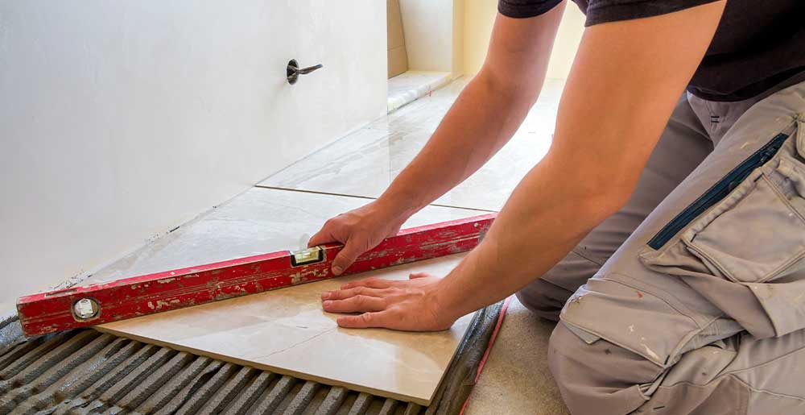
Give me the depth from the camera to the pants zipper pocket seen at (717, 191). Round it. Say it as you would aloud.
one hundred one centimetres

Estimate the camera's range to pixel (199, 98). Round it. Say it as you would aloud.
one hundred sixty-four centimetres

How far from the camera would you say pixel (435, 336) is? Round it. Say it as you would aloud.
one hundred twenty centimetres

